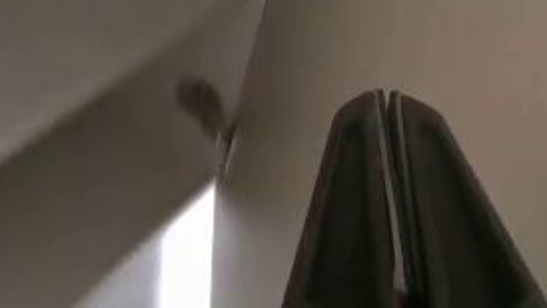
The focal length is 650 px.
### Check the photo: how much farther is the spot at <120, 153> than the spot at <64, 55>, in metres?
0.293

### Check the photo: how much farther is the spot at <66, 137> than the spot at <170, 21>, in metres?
0.248

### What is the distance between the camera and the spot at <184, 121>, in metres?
0.688

